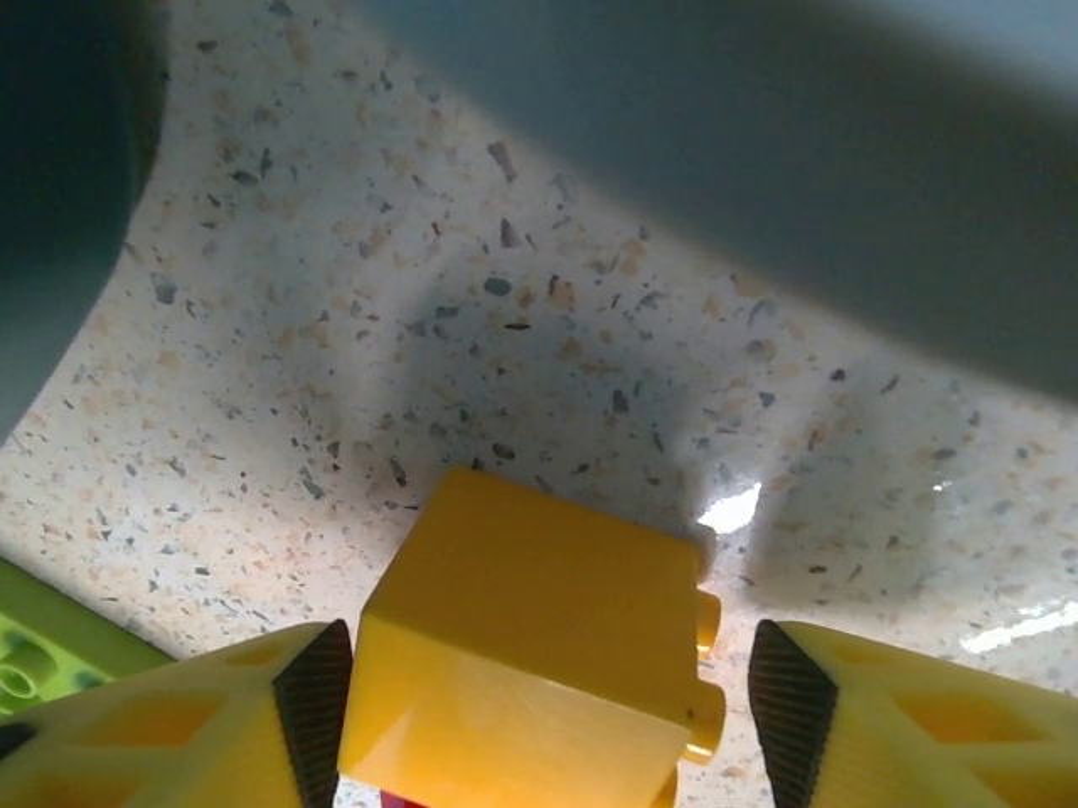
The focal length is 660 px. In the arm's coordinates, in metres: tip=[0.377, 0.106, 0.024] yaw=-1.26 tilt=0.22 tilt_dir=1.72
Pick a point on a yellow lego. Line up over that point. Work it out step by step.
Yellow lego: pixel (539, 606)
Spot straight below the gripper: (551, 655)
Error right in the picture ≈ 0.000 m
Error up in the picture ≈ 0.017 m
Picture right, in the arm's axes = (cos(yaw), sin(yaw)) = (cos(-1.26), sin(-1.26)) = (0.306, -0.952)
Picture up, in the arm's axes = (-sin(yaw), cos(yaw)) = (0.952, 0.306)
Move = error right × picture right + error up × picture up = 0.000 × (0.306, -0.952) + 0.017 × (0.952, 0.306) = (0.016, 0.005) m
New position = tip + move = (0.377, 0.106) + (0.016, 0.005) = (0.393, 0.111) m
Length of the move = √(0.016² + 0.005²) = 0.017 m
Already lined up (within 0.02 m)? 0.017 < 0.02, so yes
